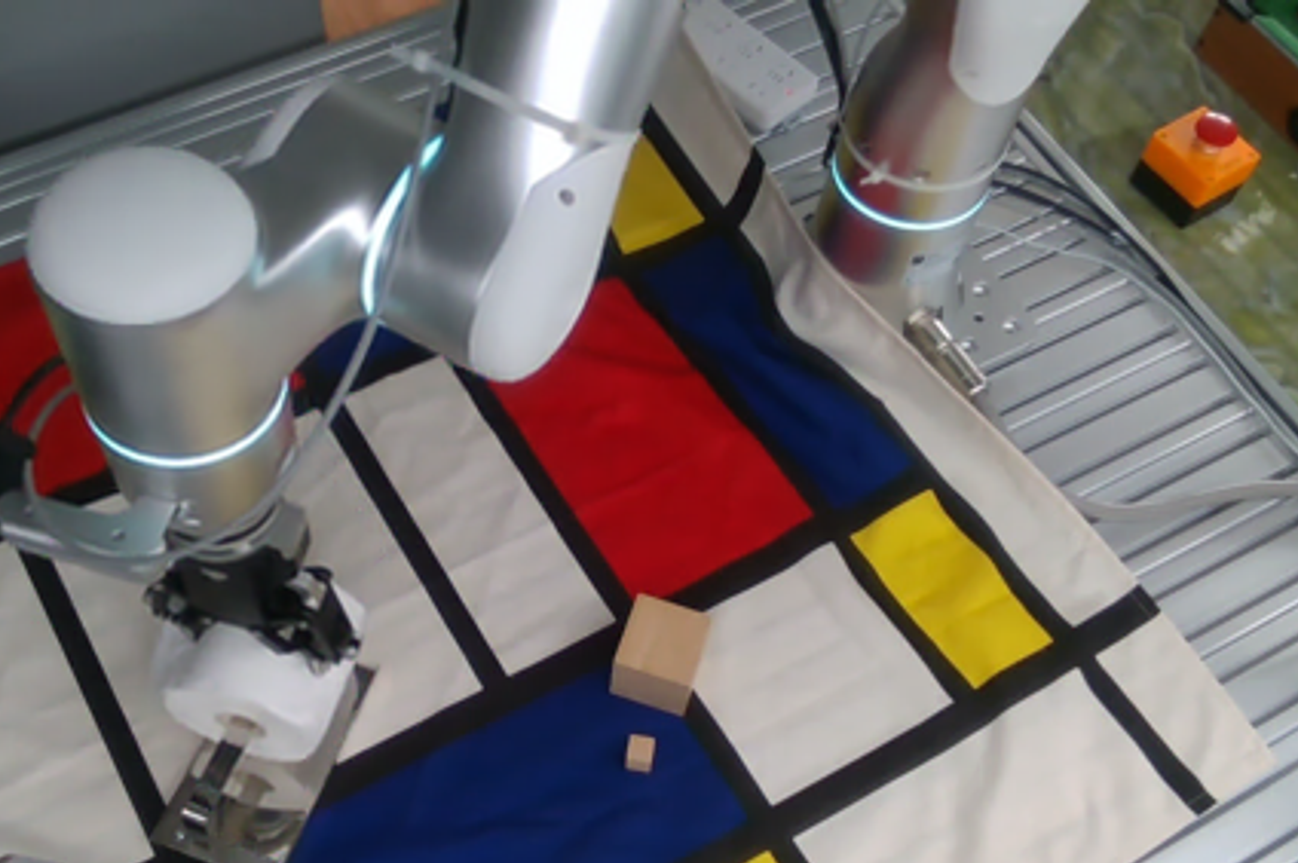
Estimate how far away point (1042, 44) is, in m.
0.937
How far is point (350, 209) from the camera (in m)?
0.636
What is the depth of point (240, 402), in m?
0.666
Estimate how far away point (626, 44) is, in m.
0.612
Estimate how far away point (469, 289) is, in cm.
64.1
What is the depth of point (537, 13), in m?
0.604
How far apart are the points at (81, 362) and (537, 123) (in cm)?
22.8
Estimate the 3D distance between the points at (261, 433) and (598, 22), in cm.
25.4
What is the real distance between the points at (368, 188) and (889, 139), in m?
0.520
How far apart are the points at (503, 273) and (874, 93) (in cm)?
49.9
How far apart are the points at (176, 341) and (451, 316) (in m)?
0.125
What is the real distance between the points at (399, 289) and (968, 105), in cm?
51.0
